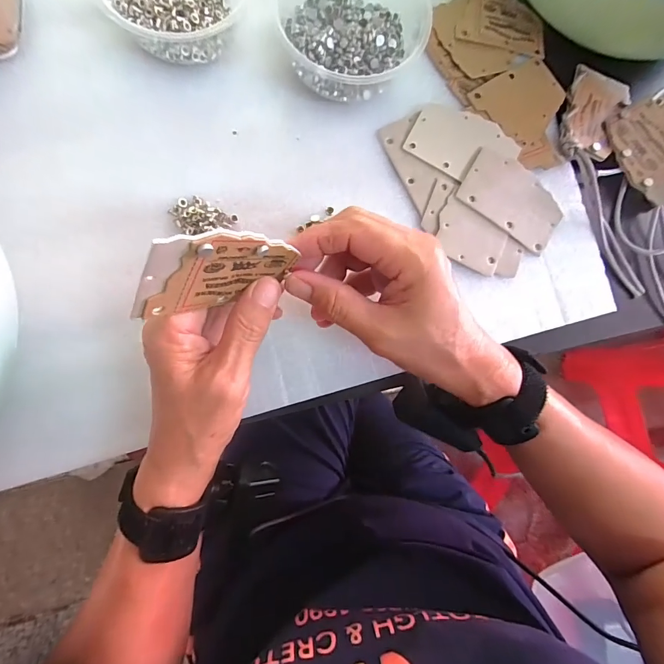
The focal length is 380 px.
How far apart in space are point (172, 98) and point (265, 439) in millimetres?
330

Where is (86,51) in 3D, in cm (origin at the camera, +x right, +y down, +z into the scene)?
(-18.5, -21.2, 28.9)

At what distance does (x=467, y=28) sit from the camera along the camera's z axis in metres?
0.32

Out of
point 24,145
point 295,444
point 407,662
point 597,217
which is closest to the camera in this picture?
point 407,662

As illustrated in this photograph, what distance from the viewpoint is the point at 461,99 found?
312mm

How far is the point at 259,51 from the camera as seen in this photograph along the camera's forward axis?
0.29m

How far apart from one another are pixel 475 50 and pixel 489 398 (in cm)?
28.8

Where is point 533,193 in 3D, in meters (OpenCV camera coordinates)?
(0.161, -0.111, 0.305)

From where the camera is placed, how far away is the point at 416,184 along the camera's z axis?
0.985 feet

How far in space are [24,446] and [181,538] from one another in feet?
0.42

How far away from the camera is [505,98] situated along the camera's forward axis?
31.4cm

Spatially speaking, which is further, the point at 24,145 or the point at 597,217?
the point at 597,217

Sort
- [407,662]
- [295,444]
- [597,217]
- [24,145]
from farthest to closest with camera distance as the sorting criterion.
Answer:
1. [295,444]
2. [597,217]
3. [24,145]
4. [407,662]

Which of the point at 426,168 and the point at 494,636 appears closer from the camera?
the point at 494,636

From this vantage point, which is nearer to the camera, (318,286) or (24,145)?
(318,286)

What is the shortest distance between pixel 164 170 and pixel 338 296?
0.18 metres

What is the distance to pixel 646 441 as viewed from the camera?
0.87 meters

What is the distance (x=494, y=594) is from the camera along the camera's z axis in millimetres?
303

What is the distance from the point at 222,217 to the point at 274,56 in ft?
0.43

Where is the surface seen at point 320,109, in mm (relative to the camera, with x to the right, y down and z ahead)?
(-9, -172, 297)

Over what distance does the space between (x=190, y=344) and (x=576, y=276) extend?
298mm

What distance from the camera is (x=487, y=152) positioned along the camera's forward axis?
0.998ft

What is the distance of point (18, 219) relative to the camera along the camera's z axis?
0.829 ft
